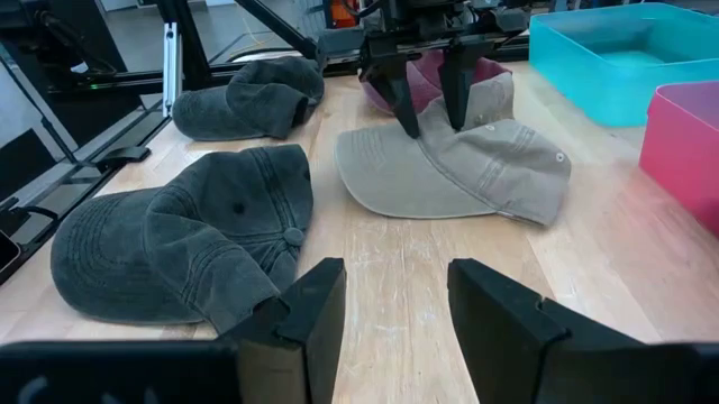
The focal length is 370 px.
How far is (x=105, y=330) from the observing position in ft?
0.82

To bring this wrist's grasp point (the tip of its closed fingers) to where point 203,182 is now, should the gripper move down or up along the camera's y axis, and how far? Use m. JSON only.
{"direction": "up", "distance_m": 0.037}

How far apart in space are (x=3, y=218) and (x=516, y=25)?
1.509ft

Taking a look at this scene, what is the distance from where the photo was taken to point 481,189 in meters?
0.30

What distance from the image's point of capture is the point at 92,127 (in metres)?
2.54

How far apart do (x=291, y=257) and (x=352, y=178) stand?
0.291 feet

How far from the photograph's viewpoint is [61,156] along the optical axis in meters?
2.25

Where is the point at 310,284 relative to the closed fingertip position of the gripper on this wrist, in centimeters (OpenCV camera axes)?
(-2.2, -0.1, -2.6)

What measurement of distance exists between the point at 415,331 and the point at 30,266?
1.074 ft

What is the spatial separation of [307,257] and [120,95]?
1.870 feet

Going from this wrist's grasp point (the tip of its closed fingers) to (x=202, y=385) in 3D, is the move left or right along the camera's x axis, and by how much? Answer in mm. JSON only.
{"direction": "left", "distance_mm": 27}

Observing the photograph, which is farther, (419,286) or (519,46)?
(519,46)

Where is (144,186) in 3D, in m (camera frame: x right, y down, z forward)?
(-0.236, -0.021, 0.394)

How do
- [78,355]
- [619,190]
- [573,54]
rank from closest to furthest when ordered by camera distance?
[78,355]
[619,190]
[573,54]

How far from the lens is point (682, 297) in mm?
225

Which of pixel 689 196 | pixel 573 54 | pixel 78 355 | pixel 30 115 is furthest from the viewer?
pixel 30 115

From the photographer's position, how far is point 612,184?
31.8cm

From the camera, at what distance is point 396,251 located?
281 mm

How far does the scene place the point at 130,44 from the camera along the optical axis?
9.586 ft

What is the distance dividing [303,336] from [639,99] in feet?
1.46

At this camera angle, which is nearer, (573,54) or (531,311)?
(531,311)

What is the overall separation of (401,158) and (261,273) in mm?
157

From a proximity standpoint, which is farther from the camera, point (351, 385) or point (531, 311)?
point (351, 385)

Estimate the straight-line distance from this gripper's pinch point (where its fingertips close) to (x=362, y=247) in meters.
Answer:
0.18

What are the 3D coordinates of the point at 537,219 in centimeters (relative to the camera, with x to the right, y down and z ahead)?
(13.6, 1.0, 28.4)

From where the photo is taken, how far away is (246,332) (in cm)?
6.2

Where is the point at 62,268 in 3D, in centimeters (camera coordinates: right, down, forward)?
(-21.8, 4.6, 26.4)
